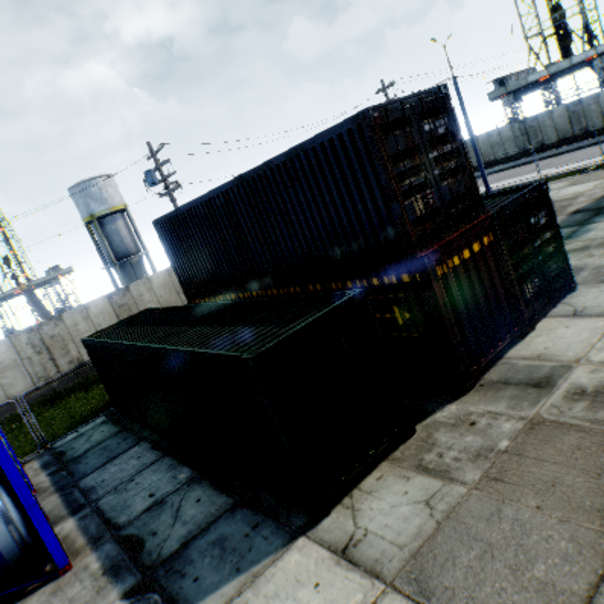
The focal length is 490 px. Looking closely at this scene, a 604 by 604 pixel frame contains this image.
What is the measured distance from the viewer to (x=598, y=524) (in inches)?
239

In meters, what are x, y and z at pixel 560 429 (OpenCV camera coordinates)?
(4.16, 2.04, 7.94)

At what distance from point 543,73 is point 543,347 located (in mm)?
48743

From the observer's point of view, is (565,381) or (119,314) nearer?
(565,381)

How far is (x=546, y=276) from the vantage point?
12153mm

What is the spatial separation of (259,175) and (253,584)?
9.10 m

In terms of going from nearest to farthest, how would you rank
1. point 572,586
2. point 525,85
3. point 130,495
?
point 572,586 → point 130,495 → point 525,85

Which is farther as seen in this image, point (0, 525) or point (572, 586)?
point (0, 525)

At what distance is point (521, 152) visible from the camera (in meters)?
45.1

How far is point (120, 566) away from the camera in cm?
894

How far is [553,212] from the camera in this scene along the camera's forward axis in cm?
1240

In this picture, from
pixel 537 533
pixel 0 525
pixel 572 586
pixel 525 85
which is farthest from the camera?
pixel 525 85

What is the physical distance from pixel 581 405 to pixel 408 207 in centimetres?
464

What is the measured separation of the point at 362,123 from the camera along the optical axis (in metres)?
9.22

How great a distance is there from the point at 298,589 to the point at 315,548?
72 centimetres

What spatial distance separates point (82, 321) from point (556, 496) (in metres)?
23.9

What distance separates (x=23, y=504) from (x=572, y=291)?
43.8 ft

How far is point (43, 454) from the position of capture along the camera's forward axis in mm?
16616

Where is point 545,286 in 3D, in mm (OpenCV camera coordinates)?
(6017, -407, 12091)

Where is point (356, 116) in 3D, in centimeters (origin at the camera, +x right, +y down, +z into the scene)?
(105, -361, 930)

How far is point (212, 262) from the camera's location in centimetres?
1661

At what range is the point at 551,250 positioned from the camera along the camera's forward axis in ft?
40.5

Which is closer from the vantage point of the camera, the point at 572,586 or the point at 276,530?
the point at 572,586
